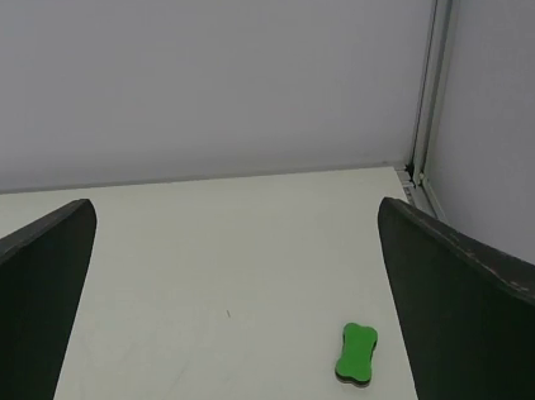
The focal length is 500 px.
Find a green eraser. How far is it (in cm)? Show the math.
Position in the image: (354, 366)
Edges: (350, 383), (363, 326)
Apparent size = sqrt((363 - 350)^2 + (383 - 326)^2) = 58 px
True size: about 7.1 cm
Depth = focal length * true size / apparent size = 500 * 7.1 / 58 = 61.2 cm
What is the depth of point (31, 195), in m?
0.91
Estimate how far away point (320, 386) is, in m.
0.57
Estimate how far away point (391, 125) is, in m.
0.84
